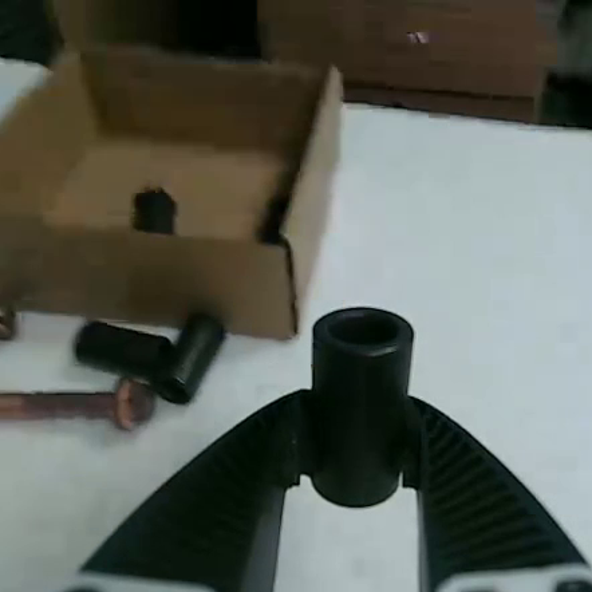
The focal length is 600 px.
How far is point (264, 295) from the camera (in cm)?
25.0
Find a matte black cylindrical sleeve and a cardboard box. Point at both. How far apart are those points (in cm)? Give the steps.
Matte black cylindrical sleeve: pixel (359, 395), depth ≈ 11.3 cm
Cardboard box: pixel (235, 137), depth ≈ 36.5 cm
Offset in the image plane ≈ 15.0 cm
Depth offset = 36.5 - 11.3 = 25.2 cm
Distance = sqrt(offset in the image plane^2 + depth offset^2) = sqrt(15.0^2 + 25.2^2) = 29.3 cm
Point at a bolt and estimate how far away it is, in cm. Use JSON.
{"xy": [130, 405], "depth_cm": 22.4}
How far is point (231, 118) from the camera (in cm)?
35.6
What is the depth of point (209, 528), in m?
0.089
